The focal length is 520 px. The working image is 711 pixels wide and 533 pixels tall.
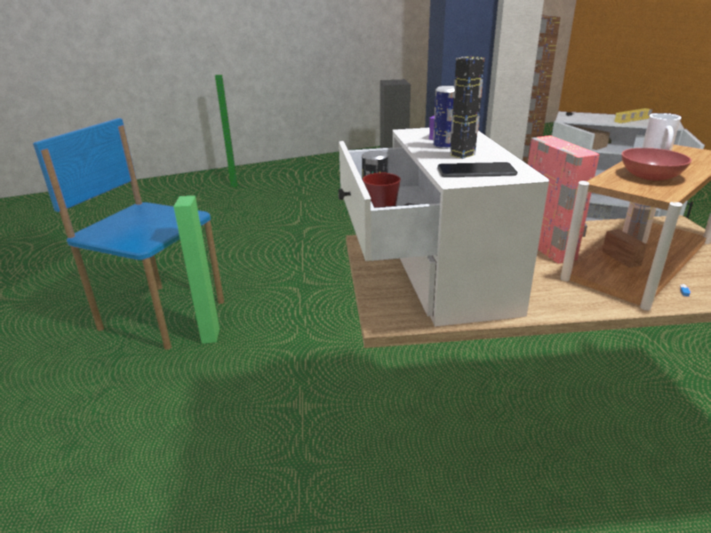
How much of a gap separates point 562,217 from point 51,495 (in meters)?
1.679

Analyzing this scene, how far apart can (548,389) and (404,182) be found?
1.026 m

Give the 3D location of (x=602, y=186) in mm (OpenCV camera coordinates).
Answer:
(547, -177, 1144)

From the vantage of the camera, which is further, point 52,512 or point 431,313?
point 52,512

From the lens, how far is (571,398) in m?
1.866

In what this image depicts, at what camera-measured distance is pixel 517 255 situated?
1.068 meters

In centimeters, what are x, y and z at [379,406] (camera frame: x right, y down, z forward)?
(8.8, 50.3, 185.3)

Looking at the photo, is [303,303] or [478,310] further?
[303,303]

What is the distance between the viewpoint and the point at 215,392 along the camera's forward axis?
193.9 centimetres

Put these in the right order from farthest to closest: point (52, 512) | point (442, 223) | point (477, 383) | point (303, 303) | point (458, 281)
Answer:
point (303, 303) > point (477, 383) > point (52, 512) > point (458, 281) > point (442, 223)

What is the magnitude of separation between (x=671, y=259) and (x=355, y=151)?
0.861 meters

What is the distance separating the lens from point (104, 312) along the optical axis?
244.0 cm

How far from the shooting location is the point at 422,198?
4.387 feet

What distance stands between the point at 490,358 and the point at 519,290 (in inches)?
40.58

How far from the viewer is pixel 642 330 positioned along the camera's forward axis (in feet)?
7.276

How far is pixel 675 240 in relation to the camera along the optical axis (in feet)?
4.672

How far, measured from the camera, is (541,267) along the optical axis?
1.342 meters
